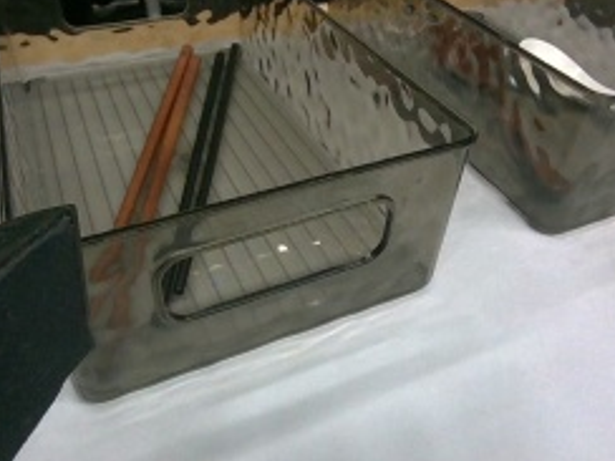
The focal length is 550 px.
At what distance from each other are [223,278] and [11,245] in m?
0.169

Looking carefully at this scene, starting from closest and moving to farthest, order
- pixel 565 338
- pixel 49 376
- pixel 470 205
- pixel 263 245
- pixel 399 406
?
pixel 49 376 < pixel 399 406 < pixel 565 338 < pixel 263 245 < pixel 470 205

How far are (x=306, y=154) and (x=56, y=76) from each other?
187 mm

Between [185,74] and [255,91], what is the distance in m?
0.048

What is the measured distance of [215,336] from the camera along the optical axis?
0.198 metres

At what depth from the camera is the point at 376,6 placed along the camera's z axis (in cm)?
35.0

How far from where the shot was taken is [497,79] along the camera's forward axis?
0.266 meters

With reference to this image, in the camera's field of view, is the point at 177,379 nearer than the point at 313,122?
Yes

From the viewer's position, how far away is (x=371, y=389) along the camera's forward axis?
0.205 meters

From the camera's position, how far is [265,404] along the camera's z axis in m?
0.199

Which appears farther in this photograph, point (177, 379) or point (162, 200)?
point (162, 200)

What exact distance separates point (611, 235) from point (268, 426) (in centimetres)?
19.5

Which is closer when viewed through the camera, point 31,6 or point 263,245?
point 263,245

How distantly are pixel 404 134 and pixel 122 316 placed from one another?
5.39 inches

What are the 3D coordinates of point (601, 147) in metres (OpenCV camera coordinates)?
(0.127, -0.036, 0.236)

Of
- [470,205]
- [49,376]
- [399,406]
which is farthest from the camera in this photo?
[470,205]

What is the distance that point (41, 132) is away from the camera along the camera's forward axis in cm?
31.7

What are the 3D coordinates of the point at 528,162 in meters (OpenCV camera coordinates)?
(0.107, -0.033, 0.265)

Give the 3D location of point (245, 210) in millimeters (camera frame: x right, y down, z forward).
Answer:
(-18, -6, 162)

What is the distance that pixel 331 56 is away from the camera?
27.7 centimetres

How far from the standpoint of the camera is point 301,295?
20.5 centimetres

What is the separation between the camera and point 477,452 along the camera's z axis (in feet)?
0.618

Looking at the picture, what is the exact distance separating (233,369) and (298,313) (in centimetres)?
3.2
